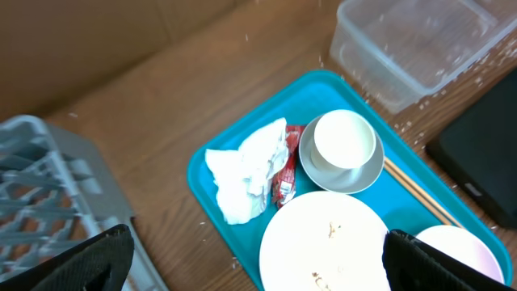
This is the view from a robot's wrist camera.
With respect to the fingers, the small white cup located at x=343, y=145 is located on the right.
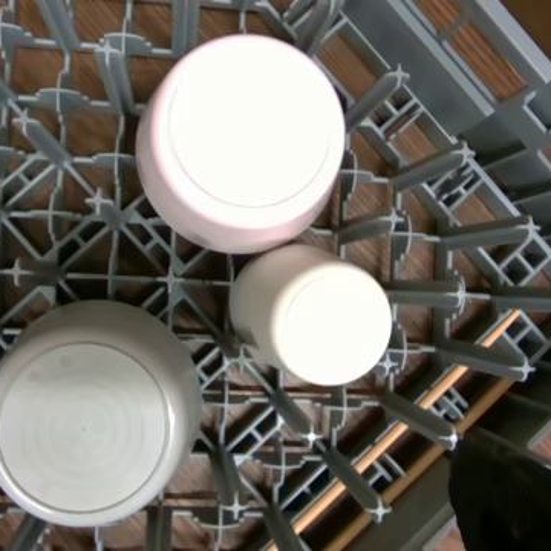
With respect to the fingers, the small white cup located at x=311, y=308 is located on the right.
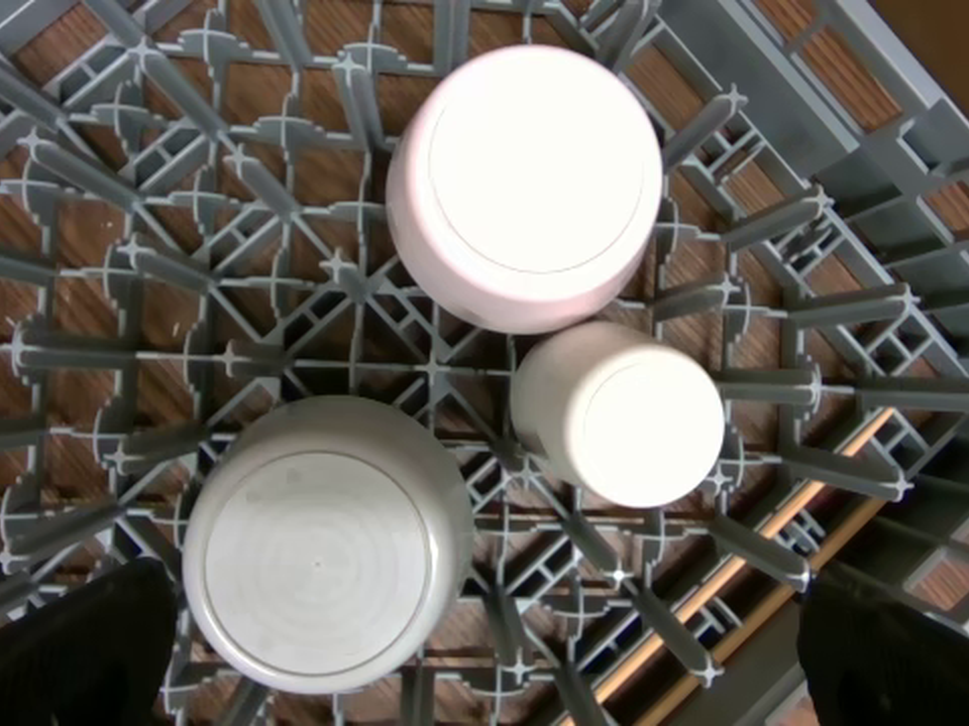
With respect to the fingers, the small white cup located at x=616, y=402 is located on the right.
